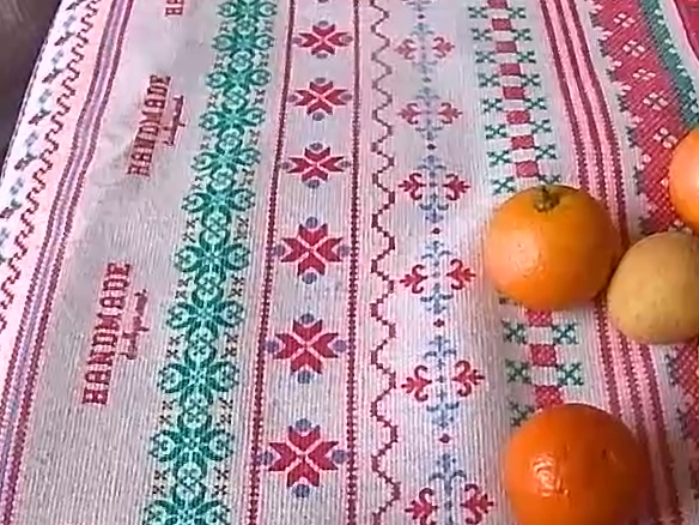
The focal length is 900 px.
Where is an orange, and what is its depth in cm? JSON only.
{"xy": [570, 468], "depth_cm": 16.9}
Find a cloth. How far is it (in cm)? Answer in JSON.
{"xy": [244, 380], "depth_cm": 20.9}
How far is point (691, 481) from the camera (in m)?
0.190
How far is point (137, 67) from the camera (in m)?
0.267
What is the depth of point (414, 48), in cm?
27.1
